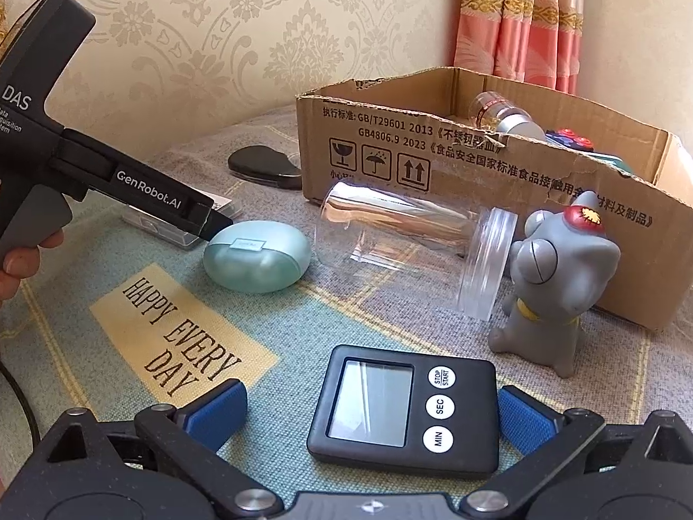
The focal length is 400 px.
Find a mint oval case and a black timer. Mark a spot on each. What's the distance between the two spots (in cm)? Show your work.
Mint oval case: at (257, 257), depth ≈ 19.4 cm
Black timer: at (404, 416), depth ≈ 14.2 cm
Offset in the image plane ≈ 9.5 cm
Depth offset = 19.4 − 14.2 = 5.2 cm
Distance = √(offset in the image plane² + depth offset²) = √(9.5² + 5.2²) = 10.8 cm
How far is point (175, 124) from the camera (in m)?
0.362
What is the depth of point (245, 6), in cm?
35.2
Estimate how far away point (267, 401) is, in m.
0.156
